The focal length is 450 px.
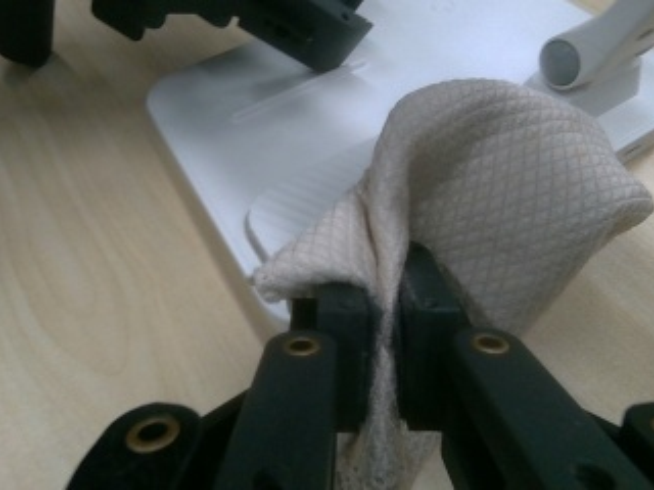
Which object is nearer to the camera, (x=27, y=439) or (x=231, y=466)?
(x=231, y=466)

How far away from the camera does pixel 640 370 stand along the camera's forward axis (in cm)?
12.4

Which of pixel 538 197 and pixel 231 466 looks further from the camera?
pixel 538 197

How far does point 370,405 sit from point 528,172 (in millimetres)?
55

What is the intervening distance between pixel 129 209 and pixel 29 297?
0.136 feet

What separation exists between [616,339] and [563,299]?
0.018 metres

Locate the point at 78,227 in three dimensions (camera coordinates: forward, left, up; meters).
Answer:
(0.153, 0.086, 0.006)

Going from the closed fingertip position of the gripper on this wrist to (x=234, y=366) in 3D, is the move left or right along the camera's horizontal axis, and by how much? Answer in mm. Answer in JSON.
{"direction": "left", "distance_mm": 36}

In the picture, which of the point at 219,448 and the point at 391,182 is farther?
the point at 391,182

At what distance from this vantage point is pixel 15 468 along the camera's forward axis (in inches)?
4.58

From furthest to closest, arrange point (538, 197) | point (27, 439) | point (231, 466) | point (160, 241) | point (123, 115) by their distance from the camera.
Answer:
point (123, 115)
point (160, 241)
point (27, 439)
point (538, 197)
point (231, 466)

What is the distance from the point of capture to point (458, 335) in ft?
0.231

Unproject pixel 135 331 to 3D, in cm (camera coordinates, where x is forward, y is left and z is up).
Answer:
(13.4, 5.7, -2.6)

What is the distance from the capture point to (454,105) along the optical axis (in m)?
0.088

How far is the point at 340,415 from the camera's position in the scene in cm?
7.6

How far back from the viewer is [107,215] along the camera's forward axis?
156 millimetres

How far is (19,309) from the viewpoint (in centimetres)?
13.9

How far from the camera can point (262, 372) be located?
63 millimetres

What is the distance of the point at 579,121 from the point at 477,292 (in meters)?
0.041

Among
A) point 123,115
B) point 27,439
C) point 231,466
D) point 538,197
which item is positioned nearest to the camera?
point 231,466

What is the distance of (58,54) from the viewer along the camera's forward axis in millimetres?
201

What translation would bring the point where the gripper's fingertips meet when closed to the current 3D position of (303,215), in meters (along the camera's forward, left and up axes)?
(0.017, 0.016, 0.015)

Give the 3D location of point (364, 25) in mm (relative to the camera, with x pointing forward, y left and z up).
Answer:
(145, -12, 72)

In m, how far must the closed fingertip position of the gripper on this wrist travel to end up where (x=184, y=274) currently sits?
0.063

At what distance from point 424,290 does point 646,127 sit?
0.119m

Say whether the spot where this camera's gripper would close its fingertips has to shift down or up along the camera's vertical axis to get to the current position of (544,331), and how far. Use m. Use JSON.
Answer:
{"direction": "down", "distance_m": 0.019}

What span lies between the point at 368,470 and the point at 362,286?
32mm
